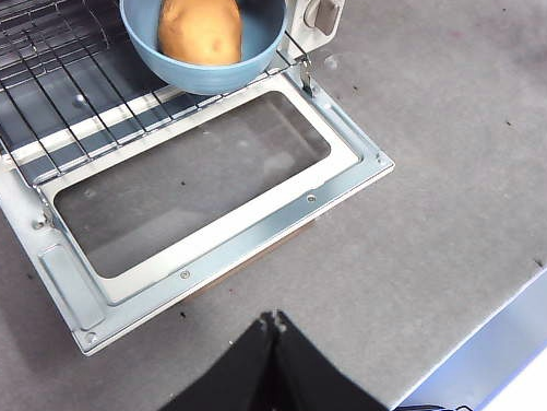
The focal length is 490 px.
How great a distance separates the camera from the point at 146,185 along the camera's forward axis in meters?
0.447

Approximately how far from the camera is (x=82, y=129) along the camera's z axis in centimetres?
41.0

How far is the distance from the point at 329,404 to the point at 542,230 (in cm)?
45.7

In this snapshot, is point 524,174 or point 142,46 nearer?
point 142,46

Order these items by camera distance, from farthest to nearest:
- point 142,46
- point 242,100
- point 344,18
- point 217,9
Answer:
1. point 344,18
2. point 242,100
3. point 217,9
4. point 142,46

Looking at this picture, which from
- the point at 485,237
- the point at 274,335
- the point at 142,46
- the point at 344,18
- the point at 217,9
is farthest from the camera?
the point at 344,18

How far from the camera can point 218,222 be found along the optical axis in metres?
0.390

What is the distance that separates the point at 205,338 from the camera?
0.383 metres

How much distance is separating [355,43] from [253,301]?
327 mm

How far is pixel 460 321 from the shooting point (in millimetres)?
412

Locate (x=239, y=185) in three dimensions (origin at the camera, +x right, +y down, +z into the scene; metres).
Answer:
(-0.031, -0.019, 0.458)

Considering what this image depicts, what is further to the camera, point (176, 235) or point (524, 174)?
point (524, 174)

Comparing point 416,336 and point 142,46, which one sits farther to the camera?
point 416,336

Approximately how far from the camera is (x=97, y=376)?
1.180ft

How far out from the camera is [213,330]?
38.7 cm

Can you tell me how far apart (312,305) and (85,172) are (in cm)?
21.4

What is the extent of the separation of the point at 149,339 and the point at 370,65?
371 millimetres

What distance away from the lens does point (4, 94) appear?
1.491 ft

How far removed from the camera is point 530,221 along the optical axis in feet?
1.549

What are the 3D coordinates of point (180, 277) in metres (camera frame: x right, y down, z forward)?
(-0.067, 0.052, 0.357)

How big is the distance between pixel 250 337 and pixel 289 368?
1.7 centimetres

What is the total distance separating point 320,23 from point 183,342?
1.032 ft

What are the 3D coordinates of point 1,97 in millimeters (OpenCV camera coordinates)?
(-244, -96, 452)
